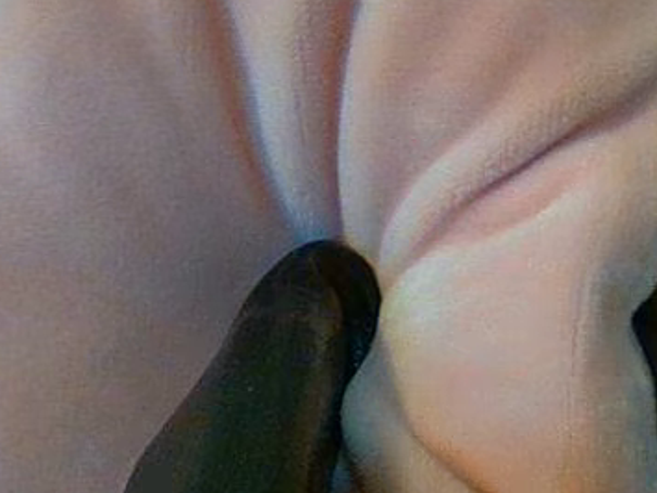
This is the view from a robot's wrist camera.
Of the point at (569, 115) and the point at (206, 299), the camera is farther from the point at (206, 299).
The pillow at (502, 338) lies at roughly 2.8in from the camera.
In camera coordinates, the point at (463, 417) has a depth of 2.9in.
